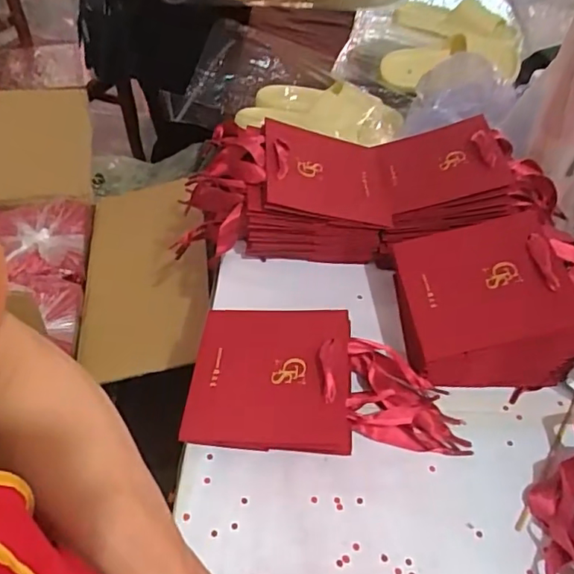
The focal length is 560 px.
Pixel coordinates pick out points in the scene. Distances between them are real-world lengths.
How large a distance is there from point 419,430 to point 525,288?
162 millimetres

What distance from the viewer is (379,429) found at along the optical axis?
1.631 ft

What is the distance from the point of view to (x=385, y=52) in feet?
3.588

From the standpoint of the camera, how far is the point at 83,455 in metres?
0.294

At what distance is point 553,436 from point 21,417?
0.450 meters

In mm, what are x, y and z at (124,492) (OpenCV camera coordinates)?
(-87, 110, 298)

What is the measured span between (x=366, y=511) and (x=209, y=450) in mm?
141

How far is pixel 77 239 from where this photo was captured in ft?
2.917

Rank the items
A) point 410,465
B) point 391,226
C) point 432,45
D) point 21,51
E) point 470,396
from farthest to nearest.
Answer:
point 21,51 > point 432,45 > point 391,226 > point 470,396 > point 410,465

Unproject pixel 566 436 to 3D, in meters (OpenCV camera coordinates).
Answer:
(0.257, 0.137, 0.512)

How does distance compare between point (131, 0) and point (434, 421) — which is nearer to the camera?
point (434, 421)

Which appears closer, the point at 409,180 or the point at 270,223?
the point at 270,223

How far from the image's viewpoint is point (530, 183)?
24.54 inches

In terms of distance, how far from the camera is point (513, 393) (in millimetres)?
539

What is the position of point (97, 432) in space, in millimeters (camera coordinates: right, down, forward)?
(-103, 79, 301)

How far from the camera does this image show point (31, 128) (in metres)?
0.932

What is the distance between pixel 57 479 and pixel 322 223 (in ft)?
1.233

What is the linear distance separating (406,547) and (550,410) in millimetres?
204

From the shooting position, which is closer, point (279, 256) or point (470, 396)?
point (470, 396)

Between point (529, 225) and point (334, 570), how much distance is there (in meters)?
0.358

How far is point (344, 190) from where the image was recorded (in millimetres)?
614

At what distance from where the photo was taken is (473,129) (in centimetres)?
65.8

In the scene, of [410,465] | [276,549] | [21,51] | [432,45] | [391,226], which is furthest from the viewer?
[21,51]
